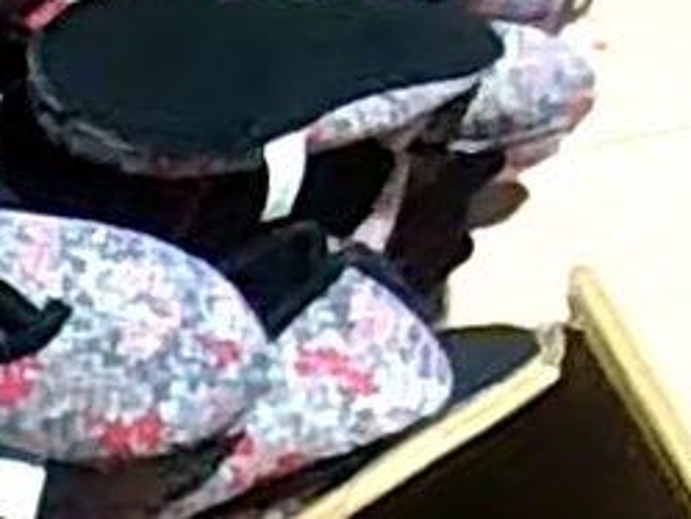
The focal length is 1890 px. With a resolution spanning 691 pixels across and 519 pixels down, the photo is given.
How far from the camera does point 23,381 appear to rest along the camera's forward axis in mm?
620

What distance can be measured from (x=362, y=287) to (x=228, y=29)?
0.444 feet

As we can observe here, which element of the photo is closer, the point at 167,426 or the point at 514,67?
the point at 167,426

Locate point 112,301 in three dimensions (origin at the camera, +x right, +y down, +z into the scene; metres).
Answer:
(-0.082, 0.015, 0.664)

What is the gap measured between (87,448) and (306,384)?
10.7 centimetres

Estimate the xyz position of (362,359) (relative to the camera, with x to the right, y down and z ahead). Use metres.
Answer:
(0.006, 0.038, 0.725)

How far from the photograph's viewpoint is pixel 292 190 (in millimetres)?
748

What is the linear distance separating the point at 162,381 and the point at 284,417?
0.239 ft

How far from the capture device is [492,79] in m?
0.90

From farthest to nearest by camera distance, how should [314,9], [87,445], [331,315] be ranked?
[314,9] → [331,315] → [87,445]

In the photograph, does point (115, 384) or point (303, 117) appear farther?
point (303, 117)

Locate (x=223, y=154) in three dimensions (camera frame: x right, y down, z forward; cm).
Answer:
(-4.7, -4.0, 72.4)

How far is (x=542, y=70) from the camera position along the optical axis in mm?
908

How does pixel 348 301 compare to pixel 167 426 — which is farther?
pixel 348 301

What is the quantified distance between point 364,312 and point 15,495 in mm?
165

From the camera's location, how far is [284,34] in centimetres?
80.9

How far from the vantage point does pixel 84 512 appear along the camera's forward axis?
664mm

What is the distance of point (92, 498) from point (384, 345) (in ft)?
0.44

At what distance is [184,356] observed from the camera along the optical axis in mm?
650

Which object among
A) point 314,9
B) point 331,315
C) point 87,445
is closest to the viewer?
point 87,445

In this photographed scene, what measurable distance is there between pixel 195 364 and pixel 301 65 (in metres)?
0.19

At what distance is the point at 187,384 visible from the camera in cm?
64.6

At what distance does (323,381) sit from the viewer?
71.5 cm
